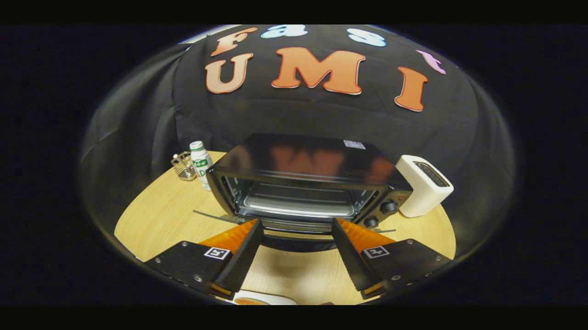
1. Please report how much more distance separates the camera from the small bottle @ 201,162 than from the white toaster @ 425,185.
~0.070m.
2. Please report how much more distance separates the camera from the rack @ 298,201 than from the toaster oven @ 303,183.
~0.119m.
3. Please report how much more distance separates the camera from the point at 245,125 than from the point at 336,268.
~0.383m.
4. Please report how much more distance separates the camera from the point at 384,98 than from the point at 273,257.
~0.169m.
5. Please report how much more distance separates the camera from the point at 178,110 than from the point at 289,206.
~0.274m.
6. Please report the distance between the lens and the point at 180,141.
~0.755m.
